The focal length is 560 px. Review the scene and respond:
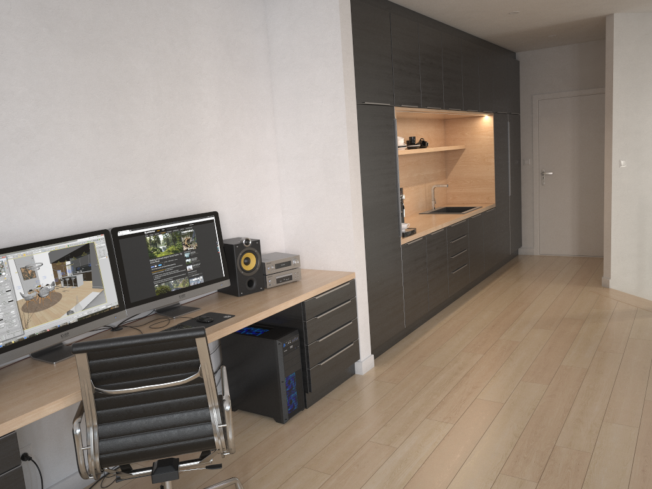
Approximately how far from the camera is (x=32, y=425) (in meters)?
2.63

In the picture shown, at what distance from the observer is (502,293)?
5926 mm

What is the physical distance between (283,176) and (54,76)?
177 cm

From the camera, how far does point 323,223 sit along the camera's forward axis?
4005 mm

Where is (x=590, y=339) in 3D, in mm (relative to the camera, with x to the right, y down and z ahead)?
(2073, 741, 4424)

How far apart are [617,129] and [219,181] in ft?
13.5

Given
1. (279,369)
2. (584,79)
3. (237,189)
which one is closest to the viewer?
(279,369)

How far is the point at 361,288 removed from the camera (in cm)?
401

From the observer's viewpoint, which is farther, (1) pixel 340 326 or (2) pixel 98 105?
(1) pixel 340 326

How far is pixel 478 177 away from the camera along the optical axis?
6734 millimetres

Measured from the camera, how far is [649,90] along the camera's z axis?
5.59 m

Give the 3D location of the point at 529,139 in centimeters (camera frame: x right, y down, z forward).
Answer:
(271, -139, 752)

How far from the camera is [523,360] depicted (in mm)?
4099

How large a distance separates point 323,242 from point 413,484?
1.82 m

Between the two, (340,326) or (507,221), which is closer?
(340,326)

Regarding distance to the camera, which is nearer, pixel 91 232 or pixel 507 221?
pixel 91 232

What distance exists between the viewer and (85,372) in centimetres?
203

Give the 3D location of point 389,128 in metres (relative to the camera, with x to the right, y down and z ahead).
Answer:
(0.49, -0.89, 4.31)

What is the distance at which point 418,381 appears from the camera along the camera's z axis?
385cm

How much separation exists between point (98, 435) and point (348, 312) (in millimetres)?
2025

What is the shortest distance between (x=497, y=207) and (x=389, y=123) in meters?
2.96

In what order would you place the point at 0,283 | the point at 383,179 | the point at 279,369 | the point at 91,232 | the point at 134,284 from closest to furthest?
the point at 0,283
the point at 91,232
the point at 134,284
the point at 279,369
the point at 383,179

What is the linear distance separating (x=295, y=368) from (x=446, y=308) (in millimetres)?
2507
